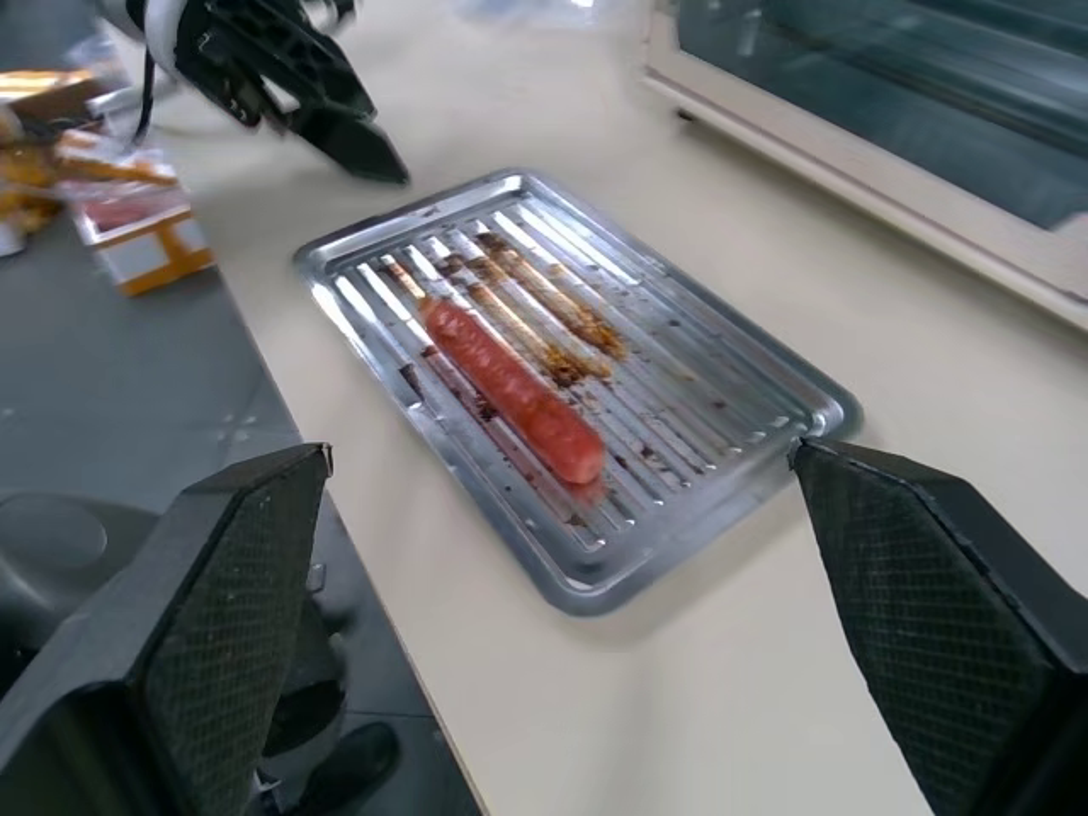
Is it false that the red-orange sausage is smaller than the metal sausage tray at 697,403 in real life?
no

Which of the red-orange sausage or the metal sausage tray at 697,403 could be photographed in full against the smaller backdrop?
the red-orange sausage

